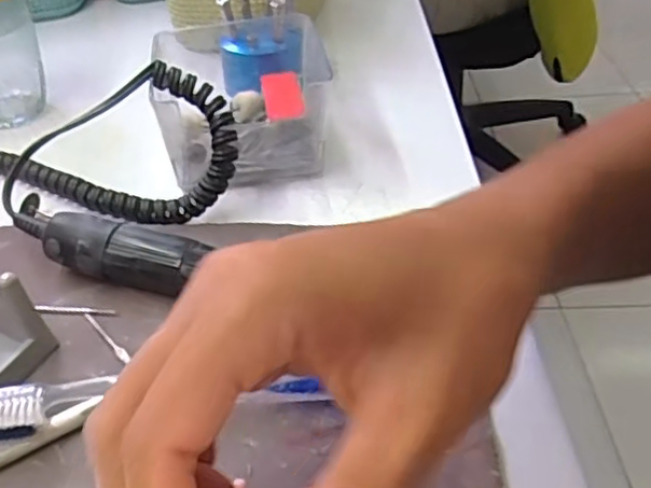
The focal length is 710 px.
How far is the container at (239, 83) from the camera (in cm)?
42.6
